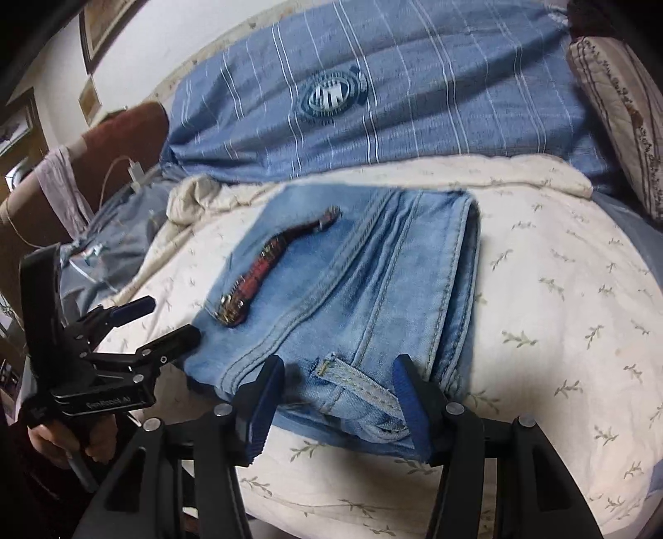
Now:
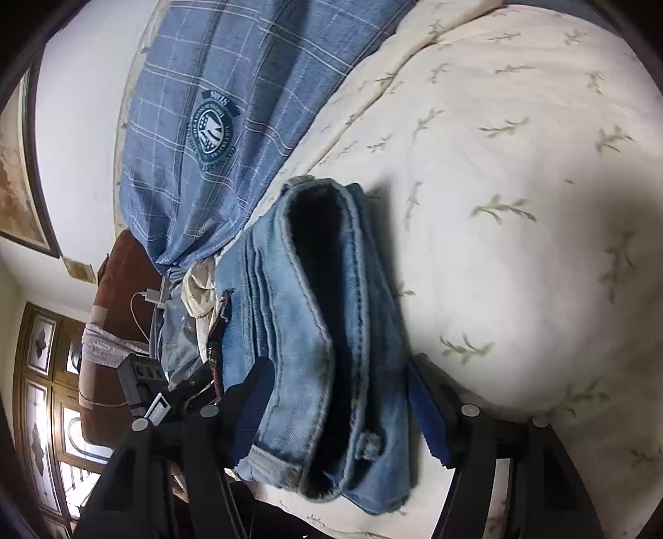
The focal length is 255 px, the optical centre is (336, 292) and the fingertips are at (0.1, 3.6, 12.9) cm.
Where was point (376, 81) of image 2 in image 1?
[490, 178]
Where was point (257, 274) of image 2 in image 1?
[396, 219]
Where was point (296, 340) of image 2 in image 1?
[411, 281]
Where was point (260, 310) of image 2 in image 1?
[382, 245]
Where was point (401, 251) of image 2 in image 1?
[484, 277]
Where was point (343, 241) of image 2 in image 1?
[468, 246]
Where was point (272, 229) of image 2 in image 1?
[450, 204]
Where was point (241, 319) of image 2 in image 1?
[345, 239]
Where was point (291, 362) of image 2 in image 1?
[397, 298]
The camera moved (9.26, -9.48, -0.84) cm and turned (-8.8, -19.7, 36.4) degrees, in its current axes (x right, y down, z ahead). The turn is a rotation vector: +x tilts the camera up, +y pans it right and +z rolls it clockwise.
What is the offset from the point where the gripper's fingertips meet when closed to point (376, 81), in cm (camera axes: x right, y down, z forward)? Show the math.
Match in image 1: (490, 178)
Lens distortion: too large to triangulate
Depth by eye ≈ 18.0 cm
Right of the camera ≈ 3.8 cm
Down from the camera ≈ -20.2 cm
Offset = (right, down, depth) − fingertips = (3.8, -20.2, 18.0) − (0.1, 3.6, 12.9) = (3.7, -23.8, 5.1) cm
If I closed now, would that point be between the fingertips? no
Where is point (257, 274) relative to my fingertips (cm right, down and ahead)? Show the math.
Match in image 1: (396, 219)
Lens distortion: small
Without the rotation = (396, 219) rotated by (8.8, 19.7, -36.4) degrees = (418, 109)
Shift in y = 109 − 274 = -165 px
Pixels from centre = 109 − 292 = -183 px
Depth = (focal length × move down − pixels from centre × move ahead) / shift = (255 × (-9.48) − (-183) × (-0.84)) / (-165) = (-2417.4 − 153.72) / (-165) = -2571.12 / (-165) = 15.6 cm
Right of the camera ≈ -5.0 cm
Down from the camera ≈ -1.1 cm
Offset = (right, down, depth) − fingertips = (-5.0, -1.1, 15.6) − (0.1, 3.6, 12.9) = (-5.1, -4.7, 2.7) cm
If I closed now, would that point be between the fingertips? no
